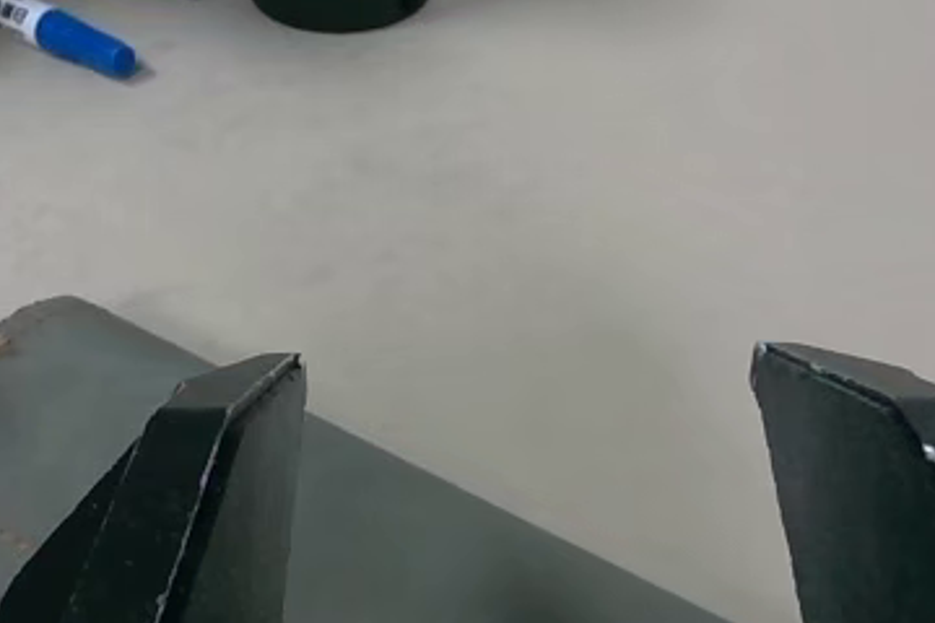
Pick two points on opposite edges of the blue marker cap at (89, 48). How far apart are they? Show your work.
Actual size ≈ 3.1 cm
Endpoints: (37, 22), (134, 71)
Size in pixels = √((134 − 37)² + (71 − 22)²) = 109 px
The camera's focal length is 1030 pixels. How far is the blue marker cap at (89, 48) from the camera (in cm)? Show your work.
Depth = focal length × actual size ÷ size in pixels = 1030 × 3.1 ÷ 109 = 29.3 cm
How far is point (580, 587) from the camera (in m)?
0.14
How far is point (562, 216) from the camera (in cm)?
24.3
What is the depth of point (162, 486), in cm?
7.3
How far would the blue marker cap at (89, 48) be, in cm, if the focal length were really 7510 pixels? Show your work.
Depth = focal length × actual size ÷ size in pixels = 7510 × 3.1 ÷ 109 = 213.6 cm
